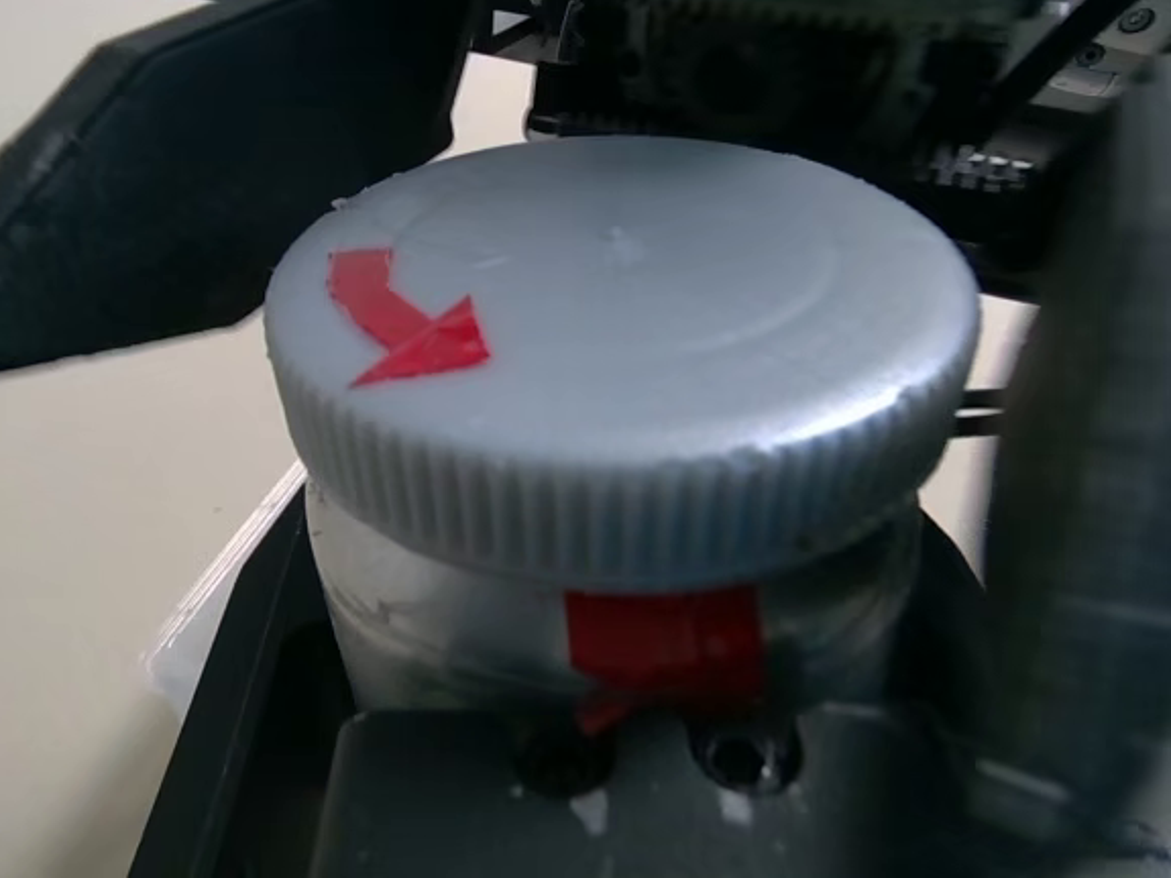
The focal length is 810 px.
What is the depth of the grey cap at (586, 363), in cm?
6.3
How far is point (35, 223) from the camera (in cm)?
6.9
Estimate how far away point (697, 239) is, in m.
0.073
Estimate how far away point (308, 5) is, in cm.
8.4
